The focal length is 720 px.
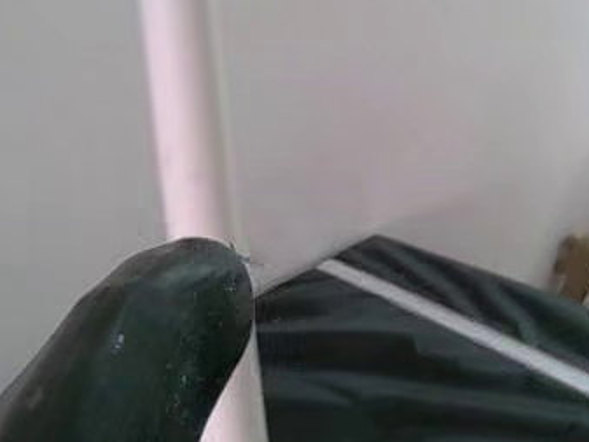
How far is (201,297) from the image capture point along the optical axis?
0.280 ft

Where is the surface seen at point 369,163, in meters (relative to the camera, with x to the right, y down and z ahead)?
(0.089, -0.066, 0.813)

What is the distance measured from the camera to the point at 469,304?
0.715 meters

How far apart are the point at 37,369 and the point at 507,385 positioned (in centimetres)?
58.9

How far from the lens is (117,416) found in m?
0.064

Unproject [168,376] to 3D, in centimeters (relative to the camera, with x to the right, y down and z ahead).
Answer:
(-1.3, 1.6, 7.3)

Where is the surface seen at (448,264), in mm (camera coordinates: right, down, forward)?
(175, 50, 783)

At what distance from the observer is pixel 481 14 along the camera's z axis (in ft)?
2.785

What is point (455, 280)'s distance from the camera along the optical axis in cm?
75.6

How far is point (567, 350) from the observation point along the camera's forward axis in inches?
24.85

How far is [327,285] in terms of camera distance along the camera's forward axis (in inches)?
30.92

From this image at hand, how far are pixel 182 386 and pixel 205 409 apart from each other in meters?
0.011

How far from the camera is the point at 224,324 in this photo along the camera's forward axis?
0.092 meters

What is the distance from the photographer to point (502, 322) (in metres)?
0.683

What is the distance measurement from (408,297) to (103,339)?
685 mm
